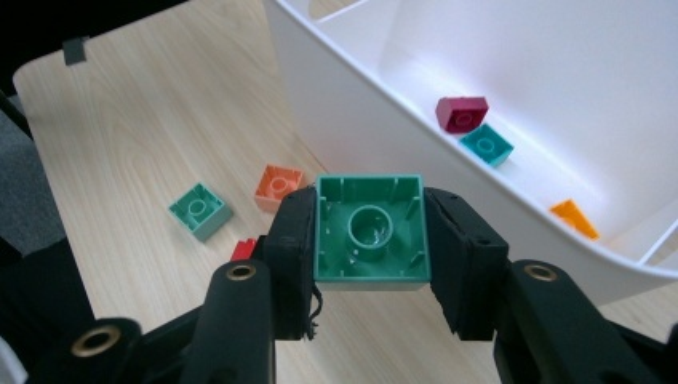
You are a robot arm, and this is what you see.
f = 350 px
Measured point to point, point <498, 180> and the green brick at <370, 231> are 52 mm apart.
distance from point <514, 282> to point <499, 128> is roughly 279 mm
Along the camera's viewing axis, the green brick at <370, 231> is 99 mm out.
From the lens, point <499, 128> is about 311 mm away.
The vector from point <253, 282> to point <43, 124> has a length of 395 mm.
A straight line from point <434, 277> to point <592, 258> would be 59 mm long.
Ranking point <592, 258> and point <253, 282> by depth, the farther comes out as point <592, 258>.
